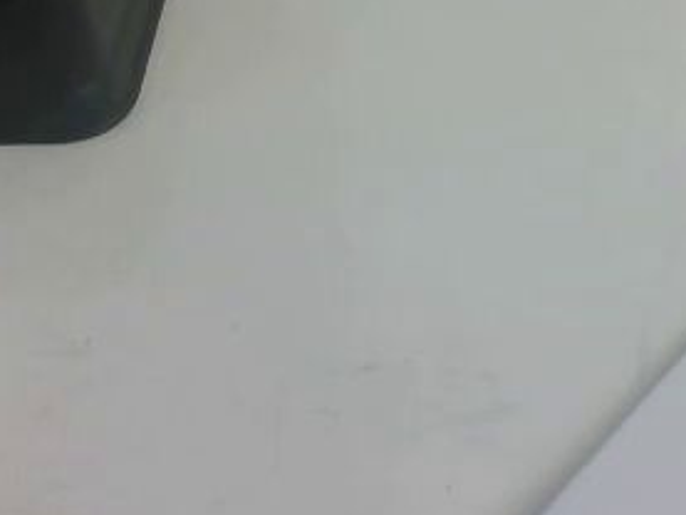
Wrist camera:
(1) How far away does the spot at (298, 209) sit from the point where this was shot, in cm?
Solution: 33.3
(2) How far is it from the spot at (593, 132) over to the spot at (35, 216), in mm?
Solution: 129
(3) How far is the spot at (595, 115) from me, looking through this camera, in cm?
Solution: 35.2
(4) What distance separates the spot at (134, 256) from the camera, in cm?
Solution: 32.5
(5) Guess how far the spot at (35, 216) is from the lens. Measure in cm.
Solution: 33.6
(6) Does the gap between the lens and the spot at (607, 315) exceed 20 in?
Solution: No.
